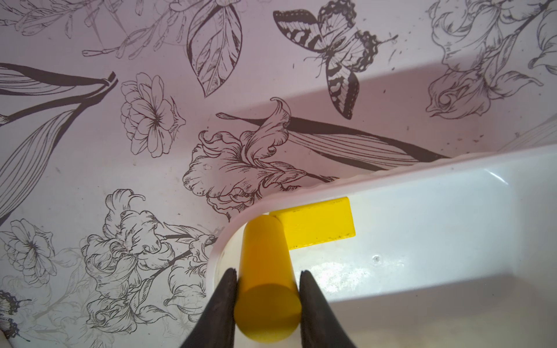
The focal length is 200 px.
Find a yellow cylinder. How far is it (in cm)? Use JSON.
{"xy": [267, 309], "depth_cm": 7.4}
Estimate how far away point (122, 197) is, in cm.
17.9
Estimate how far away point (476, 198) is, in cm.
15.8
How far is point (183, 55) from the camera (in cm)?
16.1
